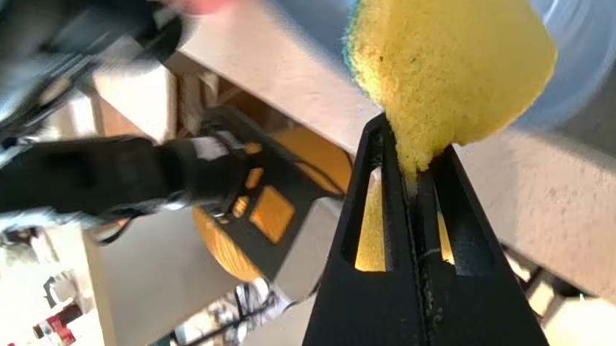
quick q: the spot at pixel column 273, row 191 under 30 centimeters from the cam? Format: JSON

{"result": false}

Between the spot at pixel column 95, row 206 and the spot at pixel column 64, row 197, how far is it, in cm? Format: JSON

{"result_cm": 3.0}

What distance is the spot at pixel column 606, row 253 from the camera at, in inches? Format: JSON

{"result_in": 12.2}

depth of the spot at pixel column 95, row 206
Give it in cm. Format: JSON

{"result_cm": 48.0}

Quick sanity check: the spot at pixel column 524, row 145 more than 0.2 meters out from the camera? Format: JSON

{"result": true}

